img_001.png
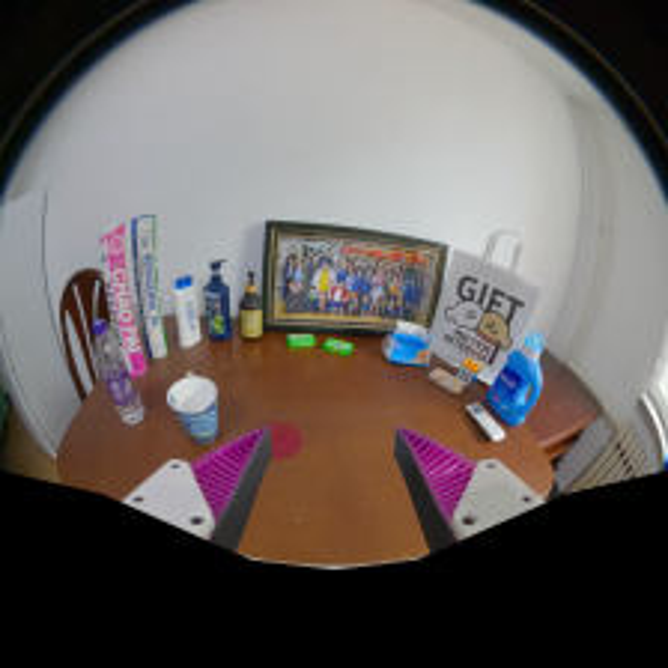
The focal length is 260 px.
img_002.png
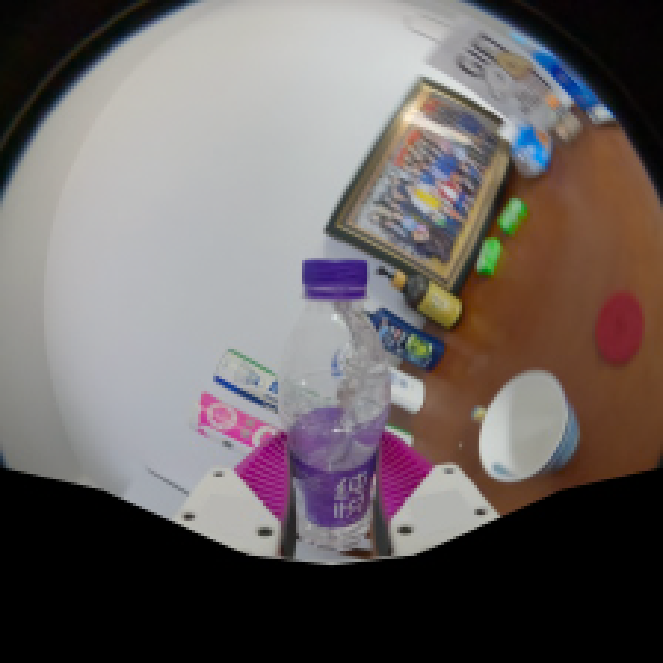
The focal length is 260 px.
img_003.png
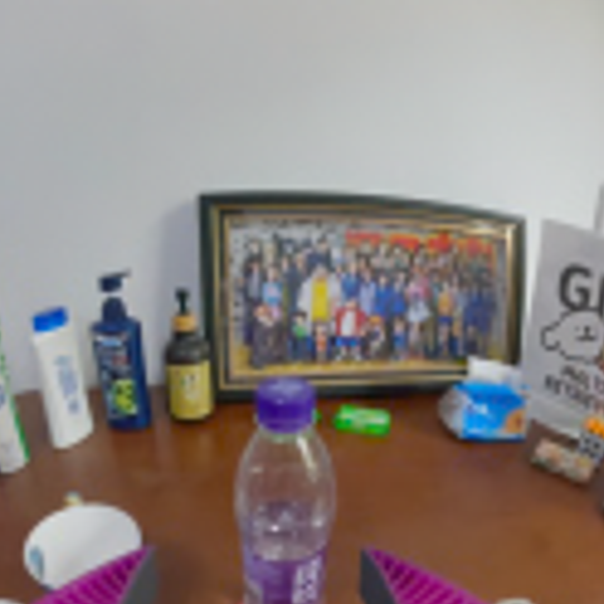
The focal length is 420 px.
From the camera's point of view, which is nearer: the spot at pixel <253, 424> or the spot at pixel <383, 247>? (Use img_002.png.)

the spot at pixel <253, 424>

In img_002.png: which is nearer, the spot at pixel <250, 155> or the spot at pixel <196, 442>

the spot at pixel <250, 155>

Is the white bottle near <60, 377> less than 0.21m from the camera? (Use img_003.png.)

no

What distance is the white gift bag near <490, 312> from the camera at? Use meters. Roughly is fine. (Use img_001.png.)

~0.65m

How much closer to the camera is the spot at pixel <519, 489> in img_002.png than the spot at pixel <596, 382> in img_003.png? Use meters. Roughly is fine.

0.39m

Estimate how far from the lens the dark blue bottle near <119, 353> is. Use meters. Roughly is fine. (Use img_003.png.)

~0.56m

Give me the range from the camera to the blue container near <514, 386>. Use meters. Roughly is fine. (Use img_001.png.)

~0.54m

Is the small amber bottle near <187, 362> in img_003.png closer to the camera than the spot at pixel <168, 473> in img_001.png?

no

